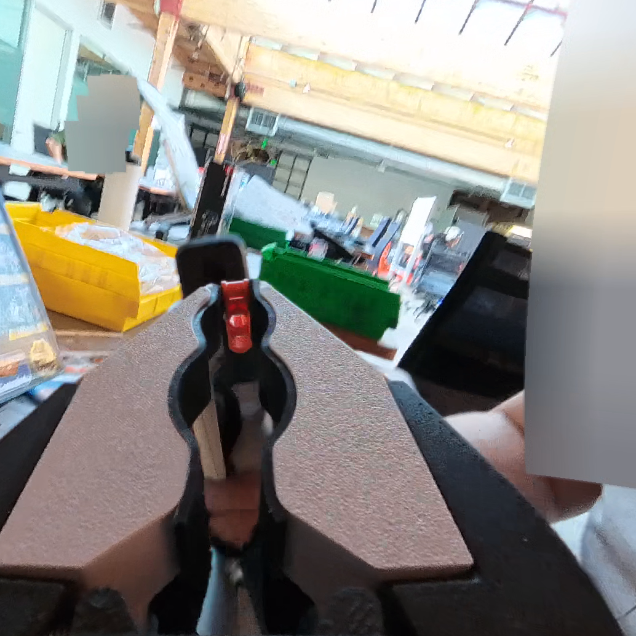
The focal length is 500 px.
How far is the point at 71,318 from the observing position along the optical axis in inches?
24.05

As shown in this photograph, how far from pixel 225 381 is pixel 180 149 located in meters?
1.459

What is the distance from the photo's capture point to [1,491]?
67mm

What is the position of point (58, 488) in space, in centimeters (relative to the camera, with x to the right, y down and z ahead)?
(-4.0, 2.6, 6.8)

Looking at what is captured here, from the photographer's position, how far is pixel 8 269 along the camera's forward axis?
357 mm

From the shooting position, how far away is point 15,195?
9.723 feet

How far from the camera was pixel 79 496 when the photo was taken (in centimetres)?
6.8

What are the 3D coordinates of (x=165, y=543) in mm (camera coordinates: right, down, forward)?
(-22, 32, 66)

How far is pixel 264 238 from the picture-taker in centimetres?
189.0

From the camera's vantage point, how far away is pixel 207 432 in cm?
21.8

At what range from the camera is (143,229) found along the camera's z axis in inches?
58.05

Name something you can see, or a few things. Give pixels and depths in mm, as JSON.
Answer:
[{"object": "green bin", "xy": [327, 292], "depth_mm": 977}, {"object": "black screen", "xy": [474, 317], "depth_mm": 1156}]
